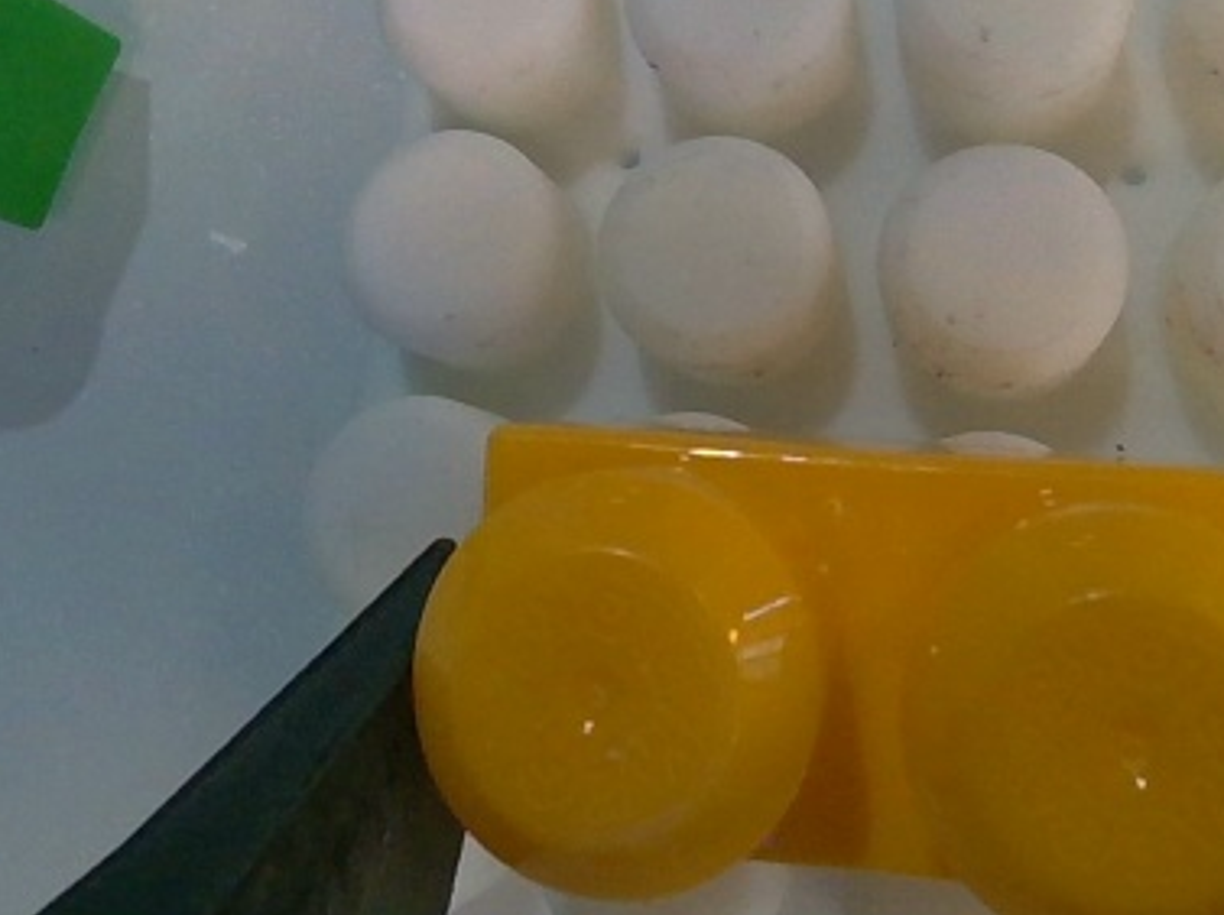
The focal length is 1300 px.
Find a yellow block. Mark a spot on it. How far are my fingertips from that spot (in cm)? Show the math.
Where the fingertips would meet: at (860, 584), depth ≈ 10.2 cm
Yellow block: at (1043, 683), depth ≈ 7.5 cm
Ahead = object depth - fingertip depth = 7.5 - 10.2 = -2.7 cm
Right of the fingertips ≈ 0.8 cm
Down from the fingertips ≈ 0.0 cm
Total distance = sqrt(ahead^2 + right^2 + down^2) = sqrt((-2.7)^2 + 0.8^2 + 0.0^2) = 2.8 cm
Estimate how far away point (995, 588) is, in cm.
7.8
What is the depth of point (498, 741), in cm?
7.7
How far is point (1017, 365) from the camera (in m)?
0.135
